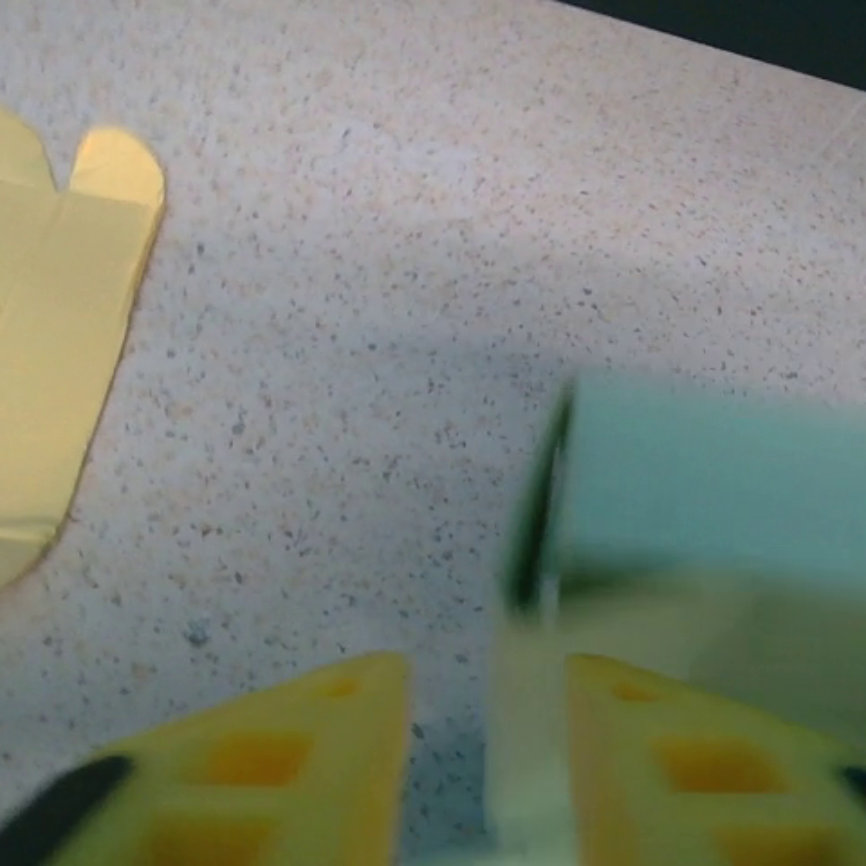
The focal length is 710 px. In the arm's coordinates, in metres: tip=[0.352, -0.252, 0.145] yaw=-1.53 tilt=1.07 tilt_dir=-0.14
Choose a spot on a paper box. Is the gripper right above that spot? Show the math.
Paper box: at (18, 271)
Going straight down, the gripper lands at: (343, 787)
Offset right in the picture ≈ -0.137 m
Offset up in the picture ≈ 0.161 m
Picture right, in the arm's axes = (cos(yaw), sin(yaw)) = (cos(-1.53), sin(-1.53)) = (0.041, -0.999)
Picture up, in the arm's axes = (-sin(yaw), cos(yaw)) = (0.999, 0.041)
Move = offset right * picture right + offset up * picture up = -0.137 * (0.041, -0.999) + 0.161 * (0.999, 0.041) = (0.155, 0.143) m
Target = tip + move = (0.352, -0.252) + (0.155, 0.143) = (0.507, -0.109) m
Length of the move = sqrt(0.155^2 + 0.143^2) = 0.211 m
Lined up (within 0.02 m)? 0.211 >= 0.02, so no
